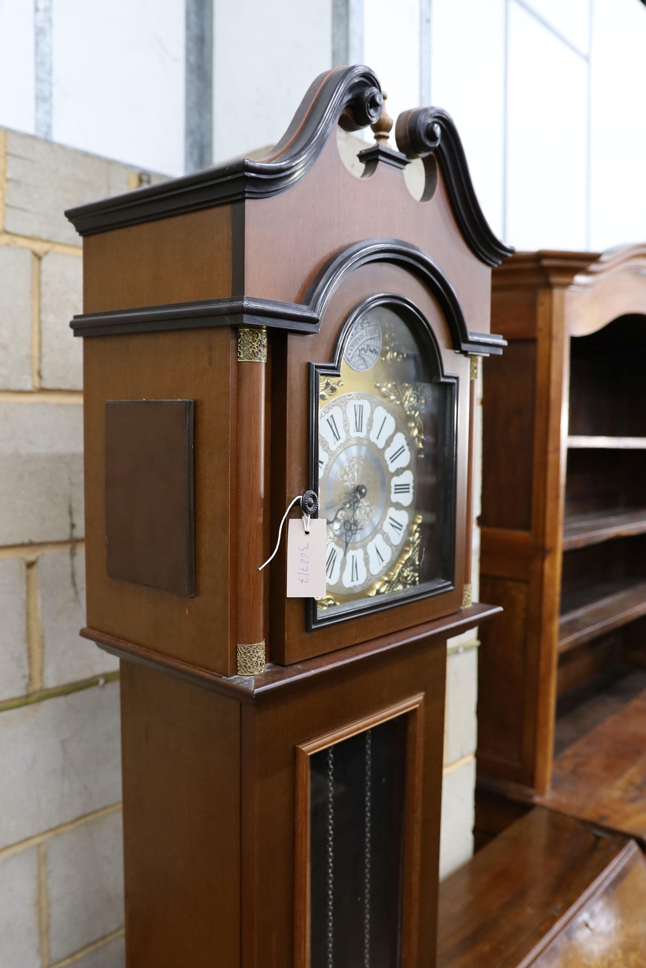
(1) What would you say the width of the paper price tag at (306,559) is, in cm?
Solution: The paper price tag at (306,559): about 4.5 centimetres.
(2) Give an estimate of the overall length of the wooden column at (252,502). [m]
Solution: Approximately 0.397 metres.
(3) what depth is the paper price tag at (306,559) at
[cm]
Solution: It's about 129.8 centimetres away.
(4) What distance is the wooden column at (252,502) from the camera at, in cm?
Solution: Approximately 126.3 centimetres.
